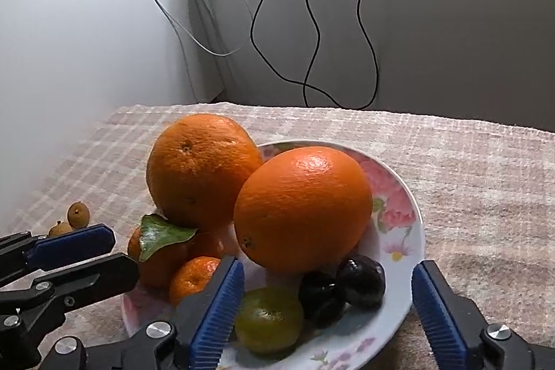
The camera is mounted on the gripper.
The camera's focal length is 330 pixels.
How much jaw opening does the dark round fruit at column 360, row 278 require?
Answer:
0.022 m
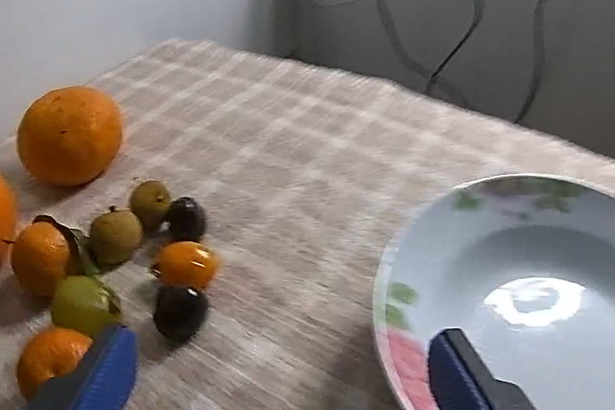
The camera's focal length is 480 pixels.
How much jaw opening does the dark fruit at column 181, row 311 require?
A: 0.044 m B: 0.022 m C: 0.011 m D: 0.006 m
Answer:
B
